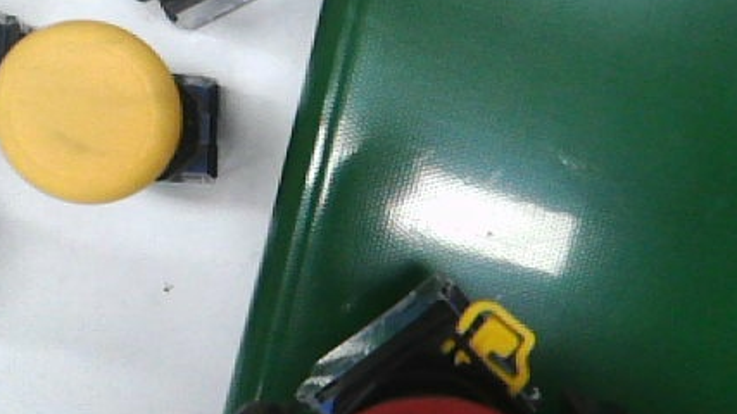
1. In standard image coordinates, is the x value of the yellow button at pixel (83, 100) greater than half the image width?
no
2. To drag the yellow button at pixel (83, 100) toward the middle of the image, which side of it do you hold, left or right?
right
